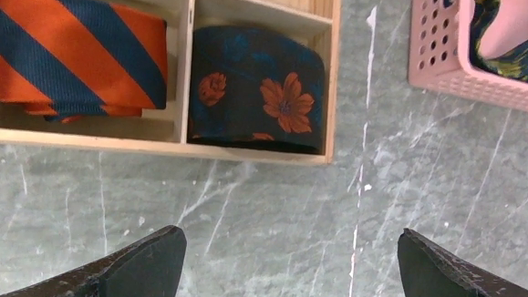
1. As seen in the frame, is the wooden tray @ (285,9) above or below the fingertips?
Above
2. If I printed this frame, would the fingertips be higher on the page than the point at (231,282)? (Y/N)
Y
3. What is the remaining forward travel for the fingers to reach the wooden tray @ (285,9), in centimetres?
Roughly 20.7 cm
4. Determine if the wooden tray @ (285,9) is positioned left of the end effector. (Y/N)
Y
